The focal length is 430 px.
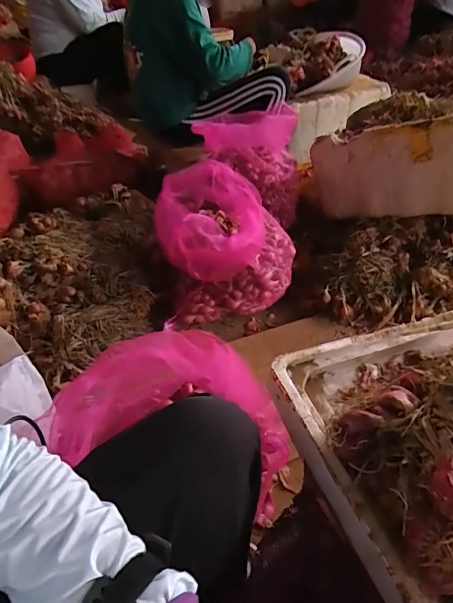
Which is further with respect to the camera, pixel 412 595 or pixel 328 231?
pixel 328 231

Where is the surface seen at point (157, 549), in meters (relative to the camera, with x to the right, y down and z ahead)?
(-0.048, 0.173, 0.300)

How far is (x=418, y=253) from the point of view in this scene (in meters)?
1.256

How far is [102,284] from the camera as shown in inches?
43.72

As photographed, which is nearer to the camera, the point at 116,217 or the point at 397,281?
the point at 397,281

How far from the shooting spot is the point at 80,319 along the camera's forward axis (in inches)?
40.03

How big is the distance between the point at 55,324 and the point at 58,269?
0.161 meters

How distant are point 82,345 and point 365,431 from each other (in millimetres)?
749

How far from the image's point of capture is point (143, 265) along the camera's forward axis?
1.256 metres

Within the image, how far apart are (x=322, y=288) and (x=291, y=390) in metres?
0.721

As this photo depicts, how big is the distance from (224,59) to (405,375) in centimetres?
130.6

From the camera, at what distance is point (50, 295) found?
3.581ft

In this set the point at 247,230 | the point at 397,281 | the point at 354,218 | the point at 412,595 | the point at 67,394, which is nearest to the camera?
the point at 412,595

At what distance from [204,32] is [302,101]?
1.532ft

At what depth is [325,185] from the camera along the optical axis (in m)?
1.406

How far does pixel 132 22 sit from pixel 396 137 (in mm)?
1319

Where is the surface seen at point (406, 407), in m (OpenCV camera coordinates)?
(0.172, 0.101, 0.411)

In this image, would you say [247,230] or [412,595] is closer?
[412,595]

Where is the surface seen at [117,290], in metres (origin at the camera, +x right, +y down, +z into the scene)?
(-0.286, -0.030, 1.128)

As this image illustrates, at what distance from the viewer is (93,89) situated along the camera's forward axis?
2.309 meters

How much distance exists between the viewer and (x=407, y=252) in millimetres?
1271

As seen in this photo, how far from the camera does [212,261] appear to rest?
1040 millimetres

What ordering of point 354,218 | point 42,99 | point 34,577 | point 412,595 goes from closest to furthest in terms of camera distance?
point 34,577, point 412,595, point 354,218, point 42,99
